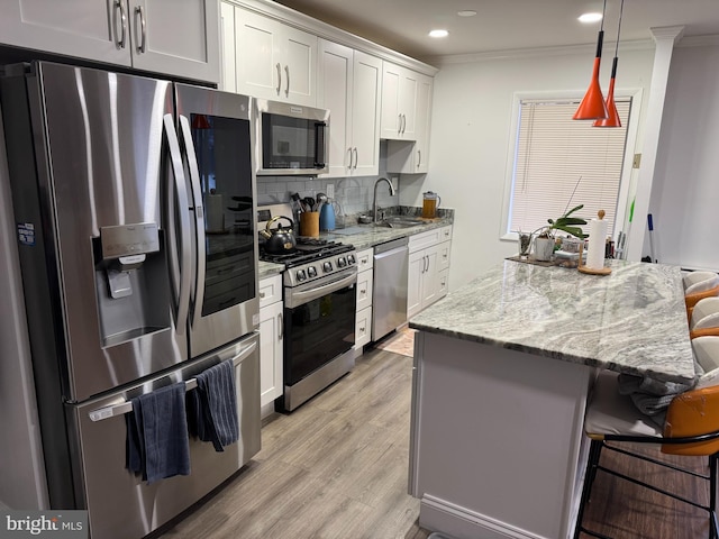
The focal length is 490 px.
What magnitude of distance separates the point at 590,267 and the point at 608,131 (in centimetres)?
212

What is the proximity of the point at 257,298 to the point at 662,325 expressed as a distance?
1754mm

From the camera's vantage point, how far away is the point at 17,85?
145 centimetres

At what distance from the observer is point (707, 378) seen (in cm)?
162

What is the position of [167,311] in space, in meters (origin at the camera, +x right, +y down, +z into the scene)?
(-0.73, 0.16, 1.86)

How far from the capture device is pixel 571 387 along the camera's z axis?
173 cm

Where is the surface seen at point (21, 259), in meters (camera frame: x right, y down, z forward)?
(-1.10, -0.03, 1.59)

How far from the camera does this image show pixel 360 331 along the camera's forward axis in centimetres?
374

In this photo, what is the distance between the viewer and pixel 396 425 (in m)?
2.94

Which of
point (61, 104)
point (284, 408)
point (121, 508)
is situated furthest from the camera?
point (284, 408)

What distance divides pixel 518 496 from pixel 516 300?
84 centimetres

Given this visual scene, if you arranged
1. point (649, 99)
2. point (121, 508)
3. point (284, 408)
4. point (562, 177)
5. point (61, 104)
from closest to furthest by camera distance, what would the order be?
1. point (61, 104)
2. point (121, 508)
3. point (284, 408)
4. point (649, 99)
5. point (562, 177)

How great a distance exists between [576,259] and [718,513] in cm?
144

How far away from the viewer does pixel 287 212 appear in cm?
372

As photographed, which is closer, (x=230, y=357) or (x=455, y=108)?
(x=230, y=357)

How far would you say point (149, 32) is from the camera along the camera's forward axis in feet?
5.91

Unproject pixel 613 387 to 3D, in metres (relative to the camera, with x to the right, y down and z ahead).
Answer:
(1.04, 0.48, 2.00)

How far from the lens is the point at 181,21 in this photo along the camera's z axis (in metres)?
1.92

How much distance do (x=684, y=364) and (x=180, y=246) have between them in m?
1.78

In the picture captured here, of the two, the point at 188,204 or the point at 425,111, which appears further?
the point at 425,111

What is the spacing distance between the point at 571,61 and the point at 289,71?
2.77 metres

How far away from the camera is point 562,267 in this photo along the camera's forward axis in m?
2.99

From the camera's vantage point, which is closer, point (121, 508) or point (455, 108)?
point (121, 508)
